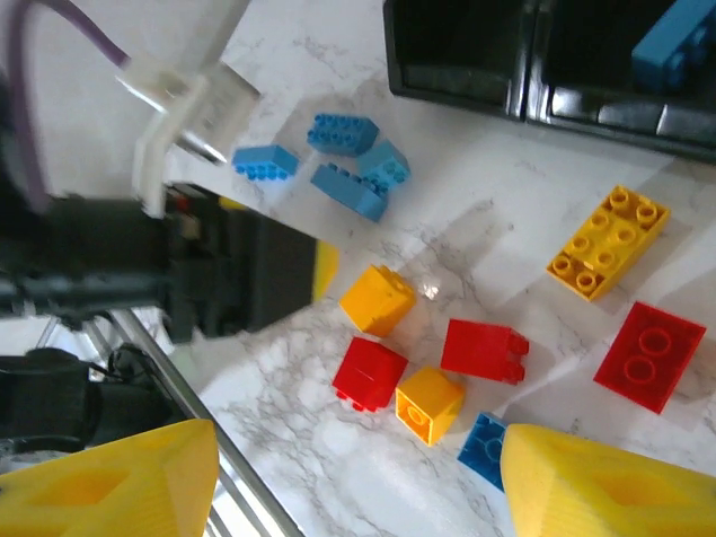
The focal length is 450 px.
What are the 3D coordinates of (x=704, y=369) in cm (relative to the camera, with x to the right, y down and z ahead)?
(17.6, 5.1, 22.3)

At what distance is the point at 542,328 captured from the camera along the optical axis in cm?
27.2

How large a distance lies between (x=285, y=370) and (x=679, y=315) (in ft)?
0.920

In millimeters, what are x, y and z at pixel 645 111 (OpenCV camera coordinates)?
(154, -84, 236)

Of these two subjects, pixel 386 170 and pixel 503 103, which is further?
pixel 386 170

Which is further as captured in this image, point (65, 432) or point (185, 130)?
point (65, 432)

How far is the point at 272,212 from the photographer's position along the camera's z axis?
447 millimetres

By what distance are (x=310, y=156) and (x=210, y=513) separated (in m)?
0.339

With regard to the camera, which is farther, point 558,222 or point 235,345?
point 235,345

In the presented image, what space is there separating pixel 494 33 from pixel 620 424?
298 mm

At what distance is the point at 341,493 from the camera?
316 millimetres

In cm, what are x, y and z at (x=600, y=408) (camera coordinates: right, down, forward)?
(13.4, 7.8, 24.3)

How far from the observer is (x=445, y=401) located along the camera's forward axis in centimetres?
27.2

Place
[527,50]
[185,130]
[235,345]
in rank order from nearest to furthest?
[185,130] → [527,50] → [235,345]

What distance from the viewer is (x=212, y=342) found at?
1.450ft

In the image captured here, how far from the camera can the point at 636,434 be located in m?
0.231

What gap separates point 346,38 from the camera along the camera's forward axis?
46.1 centimetres

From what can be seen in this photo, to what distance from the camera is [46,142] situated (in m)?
0.564

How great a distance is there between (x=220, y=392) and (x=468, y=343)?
257mm

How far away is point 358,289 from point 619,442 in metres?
0.182

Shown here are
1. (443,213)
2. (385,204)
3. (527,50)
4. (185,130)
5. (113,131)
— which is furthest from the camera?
(113,131)

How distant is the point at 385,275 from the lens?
0.314 metres

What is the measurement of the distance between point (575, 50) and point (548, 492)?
11.15 inches
